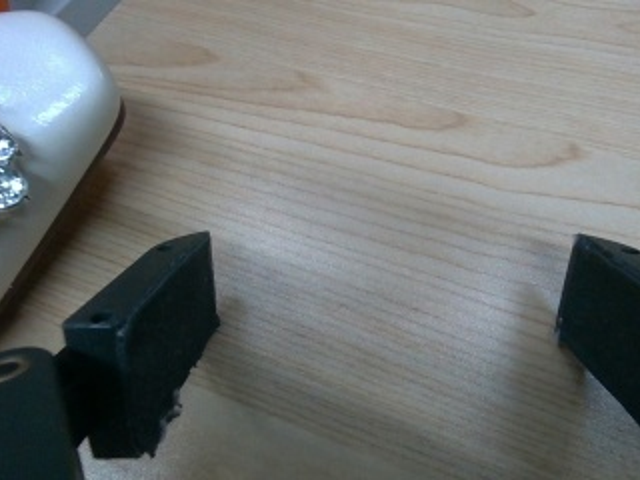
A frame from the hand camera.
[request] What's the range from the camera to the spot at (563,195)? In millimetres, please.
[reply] About 114 mm
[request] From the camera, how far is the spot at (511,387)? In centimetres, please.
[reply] About 9.3 cm
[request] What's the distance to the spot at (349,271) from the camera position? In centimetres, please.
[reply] About 10.8 cm
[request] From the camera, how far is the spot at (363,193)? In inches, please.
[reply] About 4.7 in
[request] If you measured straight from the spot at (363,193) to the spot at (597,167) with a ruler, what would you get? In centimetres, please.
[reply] About 6.6 cm
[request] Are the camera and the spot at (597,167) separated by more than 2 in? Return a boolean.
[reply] True
